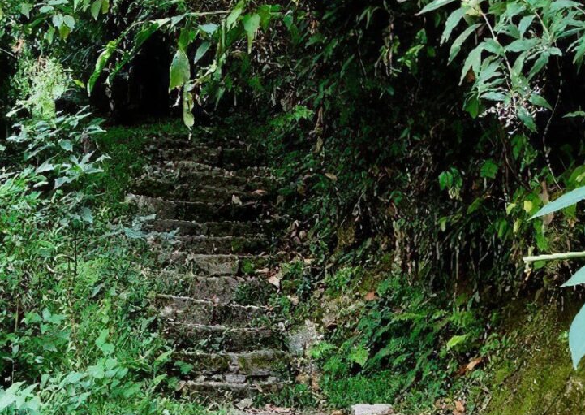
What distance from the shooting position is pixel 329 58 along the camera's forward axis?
3.18 meters

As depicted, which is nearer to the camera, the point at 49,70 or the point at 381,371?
the point at 381,371

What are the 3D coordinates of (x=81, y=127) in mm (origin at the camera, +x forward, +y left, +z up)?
(5822, 2391, 910)

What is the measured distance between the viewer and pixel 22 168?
4917 mm

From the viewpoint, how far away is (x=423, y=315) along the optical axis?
10.2 feet

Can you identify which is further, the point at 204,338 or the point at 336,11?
the point at 204,338

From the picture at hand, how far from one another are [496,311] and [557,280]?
1.80 ft

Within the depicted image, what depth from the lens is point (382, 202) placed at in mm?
3912

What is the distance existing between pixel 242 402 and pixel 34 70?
4.93 m

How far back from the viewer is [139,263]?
4.31 metres

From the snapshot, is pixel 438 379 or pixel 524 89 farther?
pixel 438 379

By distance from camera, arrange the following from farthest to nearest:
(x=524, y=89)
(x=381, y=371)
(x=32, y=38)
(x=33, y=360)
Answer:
1. (x=32, y=38)
2. (x=381, y=371)
3. (x=33, y=360)
4. (x=524, y=89)

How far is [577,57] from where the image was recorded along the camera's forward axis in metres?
1.36

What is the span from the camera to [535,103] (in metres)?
1.55

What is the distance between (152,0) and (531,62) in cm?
449

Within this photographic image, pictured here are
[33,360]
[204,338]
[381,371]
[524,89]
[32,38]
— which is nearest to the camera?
[524,89]

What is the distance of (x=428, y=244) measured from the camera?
316cm

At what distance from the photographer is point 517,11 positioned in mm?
1399

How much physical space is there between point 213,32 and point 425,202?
6.07 feet

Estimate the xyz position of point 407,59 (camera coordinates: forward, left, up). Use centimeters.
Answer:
(244, -55, 70)

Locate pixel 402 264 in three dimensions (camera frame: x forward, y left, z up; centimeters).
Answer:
(356, -77, -40)

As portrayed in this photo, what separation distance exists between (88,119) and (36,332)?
13.7 ft

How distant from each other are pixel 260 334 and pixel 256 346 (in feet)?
0.32
